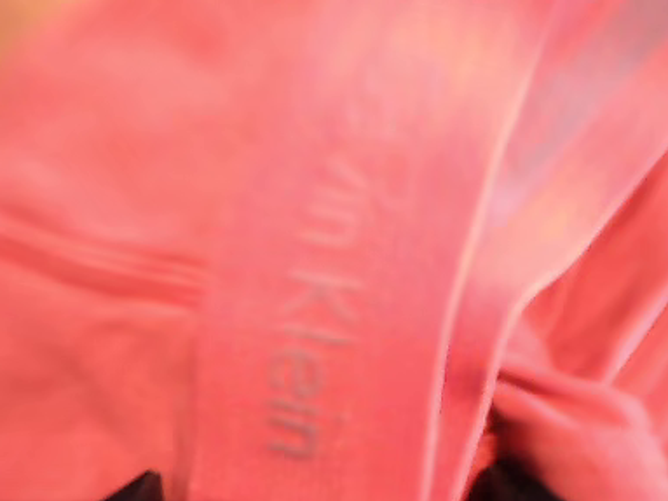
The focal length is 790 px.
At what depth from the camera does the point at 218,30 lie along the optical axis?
0.17 metres

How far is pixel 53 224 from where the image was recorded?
0.15 meters

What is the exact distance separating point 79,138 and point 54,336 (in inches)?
1.62

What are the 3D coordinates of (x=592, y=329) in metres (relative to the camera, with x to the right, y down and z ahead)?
(0.047, 0.014, 0.145)

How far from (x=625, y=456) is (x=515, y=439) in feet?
0.06

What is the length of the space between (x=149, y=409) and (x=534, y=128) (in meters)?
0.09

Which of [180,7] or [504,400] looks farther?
[180,7]

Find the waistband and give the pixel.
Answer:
[337, 329]

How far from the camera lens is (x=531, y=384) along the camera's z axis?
0.445 ft

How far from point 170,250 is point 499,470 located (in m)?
0.07

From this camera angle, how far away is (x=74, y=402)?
140mm

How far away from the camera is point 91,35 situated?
166 mm

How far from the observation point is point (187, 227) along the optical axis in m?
0.15

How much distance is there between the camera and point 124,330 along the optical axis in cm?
14.3

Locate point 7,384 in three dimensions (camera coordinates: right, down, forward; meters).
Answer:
(-0.059, 0.024, 0.140)

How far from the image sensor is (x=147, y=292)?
0.14m
